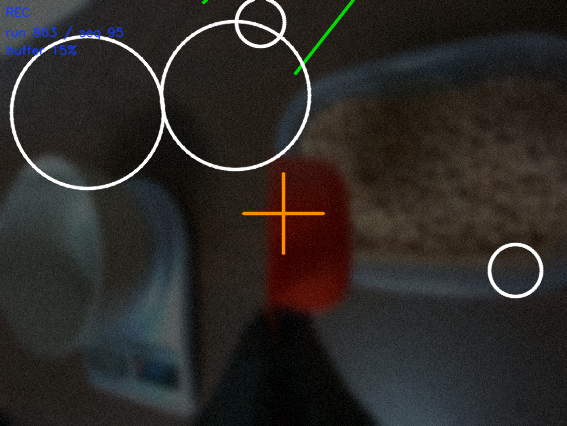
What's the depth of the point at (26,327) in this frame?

33.8 cm

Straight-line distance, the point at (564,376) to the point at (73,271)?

41.5 cm

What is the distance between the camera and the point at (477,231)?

19.8 cm

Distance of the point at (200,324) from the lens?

35.7 cm

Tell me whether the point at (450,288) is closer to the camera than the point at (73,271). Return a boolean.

True

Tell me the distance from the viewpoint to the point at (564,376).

21.9 cm

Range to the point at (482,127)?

19.7 cm

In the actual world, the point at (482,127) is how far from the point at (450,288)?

8.3 cm

